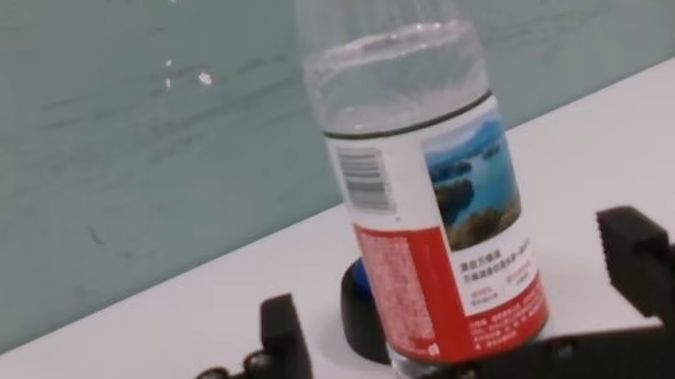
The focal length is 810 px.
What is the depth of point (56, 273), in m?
0.537
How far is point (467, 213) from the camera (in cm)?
28.1
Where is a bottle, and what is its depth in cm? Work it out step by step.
Position in the image: (393, 60)
Endpoints: (318, 121), (485, 69)
Size in the image = sqrt((485 - 318)**2 + (121 - 69)**2) = 175 px
Actual size ~ 6.2 cm
Depth = focal length * actual size / size in the image = 810 * 6.2 / 175 = 28.7 cm
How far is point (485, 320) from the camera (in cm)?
28.8
